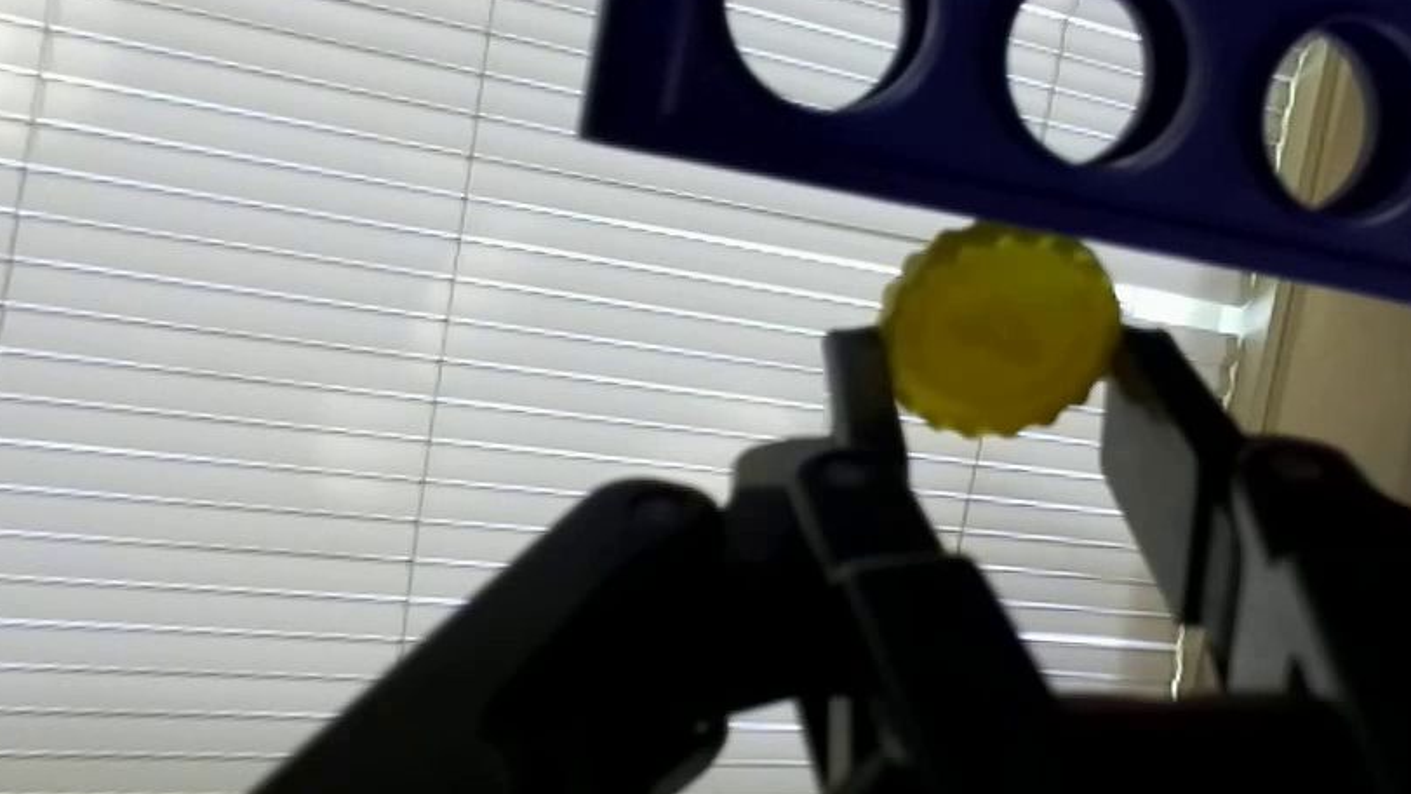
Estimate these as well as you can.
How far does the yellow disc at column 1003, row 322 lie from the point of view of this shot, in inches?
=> The camera is 6.3 in from the yellow disc at column 1003, row 322.
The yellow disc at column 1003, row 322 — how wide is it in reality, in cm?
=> Maybe 3.0 cm.
